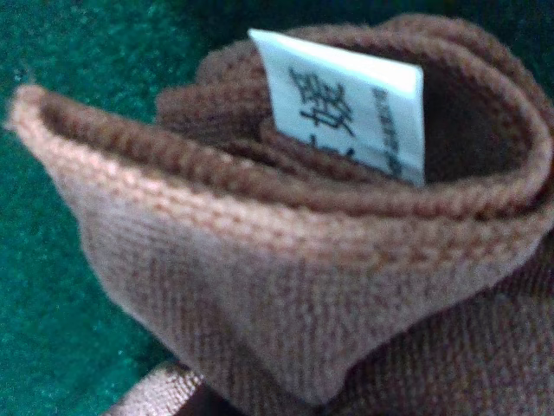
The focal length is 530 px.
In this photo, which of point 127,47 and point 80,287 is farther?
point 80,287

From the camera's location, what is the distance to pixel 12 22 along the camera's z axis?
112 mm

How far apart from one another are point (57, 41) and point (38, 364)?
0.379 ft

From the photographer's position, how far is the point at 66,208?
140 millimetres

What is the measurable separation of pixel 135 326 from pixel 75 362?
0.103 ft

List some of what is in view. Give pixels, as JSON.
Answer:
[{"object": "white printed label", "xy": [346, 105]}]

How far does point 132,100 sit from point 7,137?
1.38 inches

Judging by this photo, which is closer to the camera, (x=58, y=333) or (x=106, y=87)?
(x=106, y=87)

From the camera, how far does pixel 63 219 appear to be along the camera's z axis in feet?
0.467

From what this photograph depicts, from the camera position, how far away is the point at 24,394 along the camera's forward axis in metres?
0.191

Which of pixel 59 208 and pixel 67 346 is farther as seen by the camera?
pixel 67 346

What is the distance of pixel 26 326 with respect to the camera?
0.556 ft

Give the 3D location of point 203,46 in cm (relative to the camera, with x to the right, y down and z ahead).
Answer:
(-1.6, -3.4, 11.1)

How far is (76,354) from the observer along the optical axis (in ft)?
0.572

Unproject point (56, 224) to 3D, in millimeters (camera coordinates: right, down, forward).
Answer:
(-60, 4, 143)

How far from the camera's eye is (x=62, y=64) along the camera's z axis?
116 millimetres

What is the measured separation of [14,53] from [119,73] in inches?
0.92

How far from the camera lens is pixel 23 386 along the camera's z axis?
188 mm
